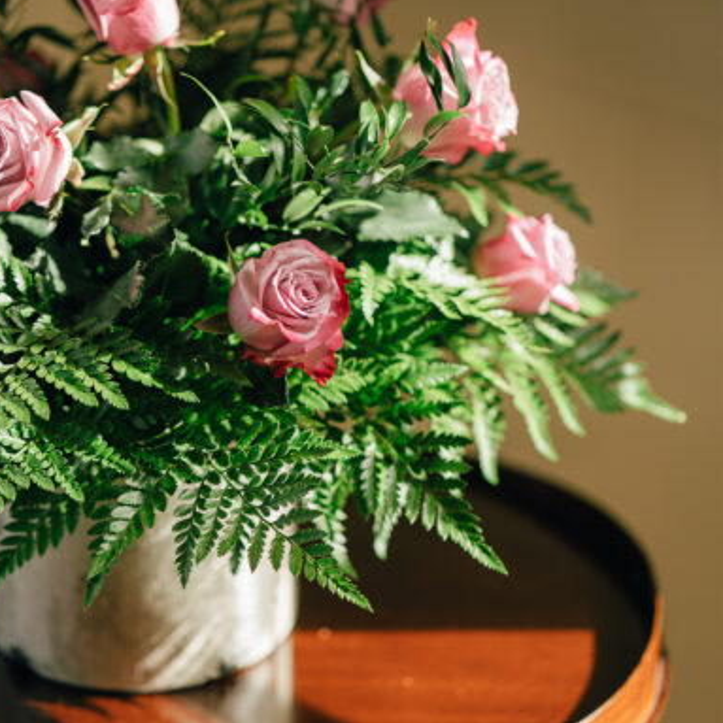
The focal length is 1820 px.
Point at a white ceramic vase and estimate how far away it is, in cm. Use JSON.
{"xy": [134, 616], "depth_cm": 88.3}
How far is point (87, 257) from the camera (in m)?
0.86
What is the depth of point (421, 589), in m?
1.03
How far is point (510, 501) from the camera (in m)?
1.12
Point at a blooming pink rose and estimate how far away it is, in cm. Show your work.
Position in the image: (480, 108)
Edge pixels: (452, 163), (474, 19)
Apparent size = sqrt((474 - 452)**2 + (163 - 19)**2) = 146 px
Physical size ~ 6.6 cm
Distance from the camera = focal length * physical size / apparent size = 1820 * 6.6 / 146 = 82.3 cm
